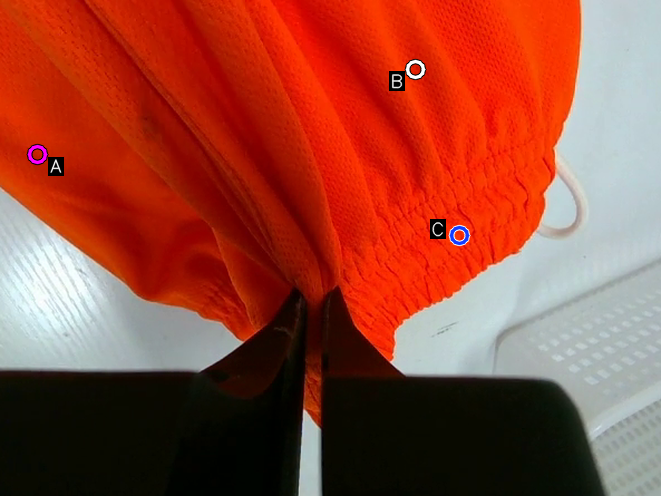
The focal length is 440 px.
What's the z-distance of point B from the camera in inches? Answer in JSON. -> {"result_in": 6.1}
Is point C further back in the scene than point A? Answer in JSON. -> {"result": true}
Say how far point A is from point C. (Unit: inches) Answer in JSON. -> {"result_in": 6.5}
